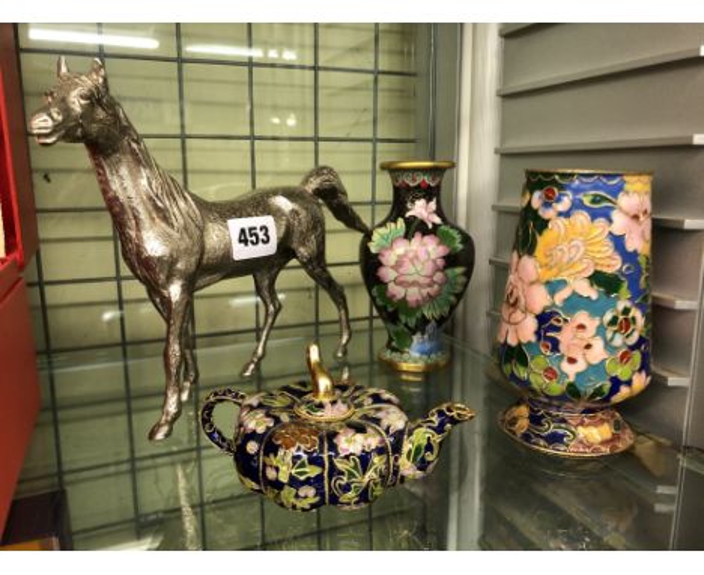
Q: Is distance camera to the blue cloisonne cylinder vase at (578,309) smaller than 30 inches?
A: yes
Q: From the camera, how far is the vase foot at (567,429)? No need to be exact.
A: 21 inches
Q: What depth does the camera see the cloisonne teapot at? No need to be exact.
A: 17 inches
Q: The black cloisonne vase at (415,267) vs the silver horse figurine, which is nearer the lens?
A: the silver horse figurine
